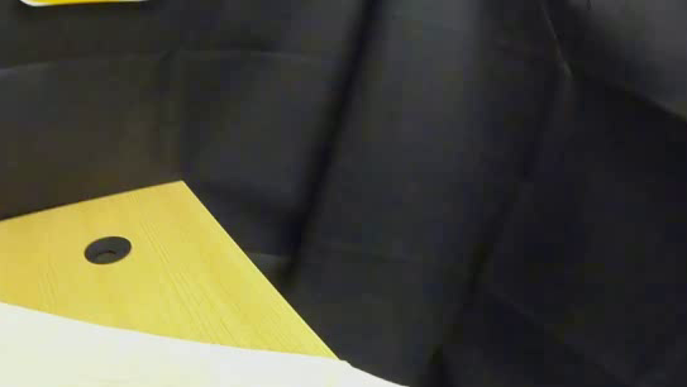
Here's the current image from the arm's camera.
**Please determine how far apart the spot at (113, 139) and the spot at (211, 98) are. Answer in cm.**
roughly 14.6 cm

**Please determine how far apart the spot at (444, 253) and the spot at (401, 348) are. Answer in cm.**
roughly 22.4 cm

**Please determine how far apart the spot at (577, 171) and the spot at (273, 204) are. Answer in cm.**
roughly 44.7 cm

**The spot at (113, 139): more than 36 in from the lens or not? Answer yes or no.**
no

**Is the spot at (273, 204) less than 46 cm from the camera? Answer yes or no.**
no

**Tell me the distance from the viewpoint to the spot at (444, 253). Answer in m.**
roughly 0.577 m

